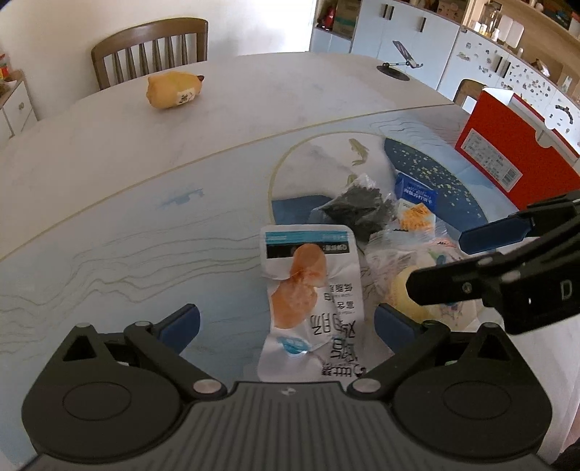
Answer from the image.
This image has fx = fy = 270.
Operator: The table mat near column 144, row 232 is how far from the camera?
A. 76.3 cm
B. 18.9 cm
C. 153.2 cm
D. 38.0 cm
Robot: B.
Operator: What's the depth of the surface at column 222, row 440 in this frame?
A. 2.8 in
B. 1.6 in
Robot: B.
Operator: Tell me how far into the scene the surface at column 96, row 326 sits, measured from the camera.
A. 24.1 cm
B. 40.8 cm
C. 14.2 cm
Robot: C.
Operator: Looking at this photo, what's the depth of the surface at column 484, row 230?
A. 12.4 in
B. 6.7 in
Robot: B.
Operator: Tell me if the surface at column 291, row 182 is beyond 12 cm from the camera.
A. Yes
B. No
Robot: A.
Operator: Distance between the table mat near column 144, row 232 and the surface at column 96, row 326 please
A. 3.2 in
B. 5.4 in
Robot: A.
